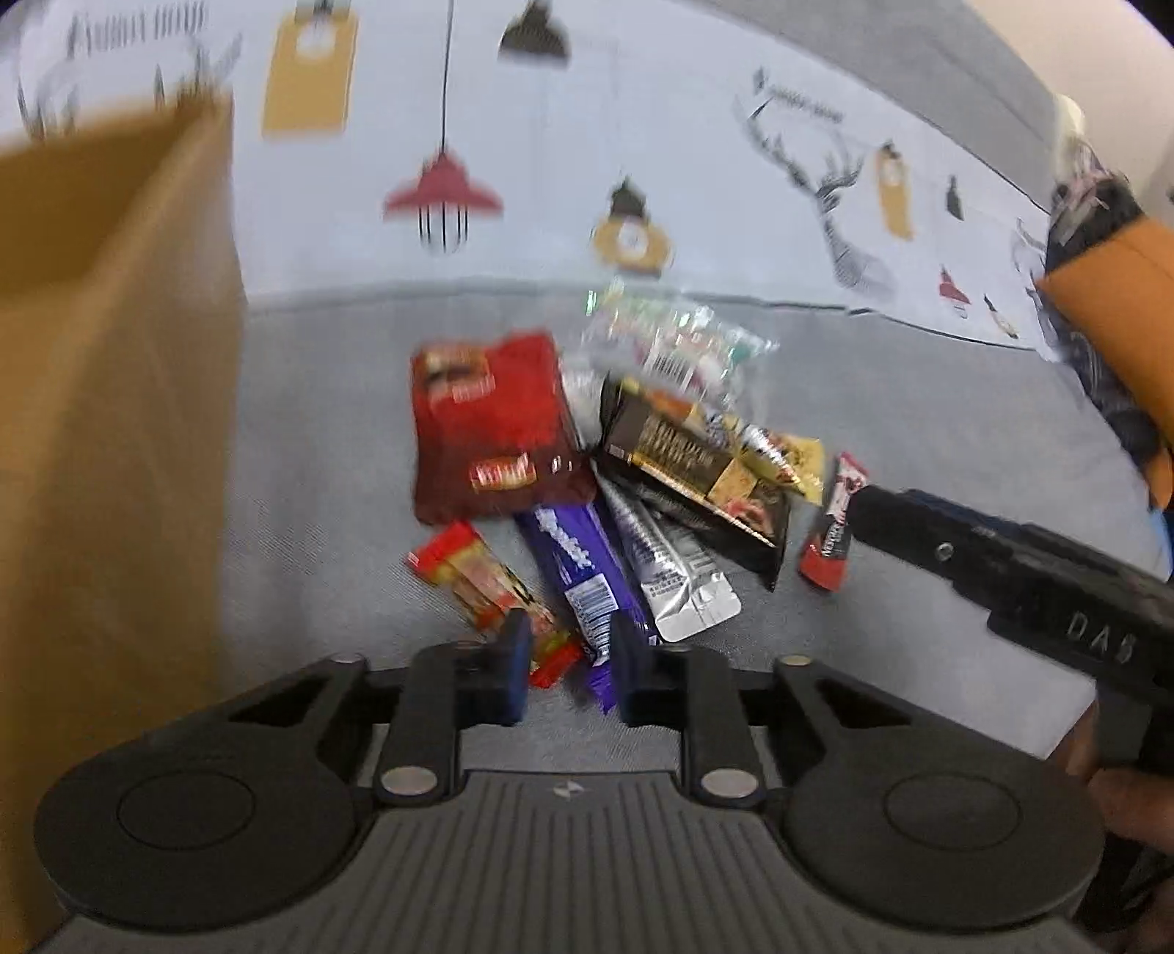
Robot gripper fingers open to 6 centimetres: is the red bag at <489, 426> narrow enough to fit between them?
No
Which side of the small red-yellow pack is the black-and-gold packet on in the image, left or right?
Right
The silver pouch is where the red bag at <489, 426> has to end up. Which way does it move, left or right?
Right
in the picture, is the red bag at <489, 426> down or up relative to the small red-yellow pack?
Up
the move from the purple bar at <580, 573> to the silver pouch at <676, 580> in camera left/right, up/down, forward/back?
Right by 4.1 centimetres / down by 0.6 centimetres / forward by 1.7 centimetres
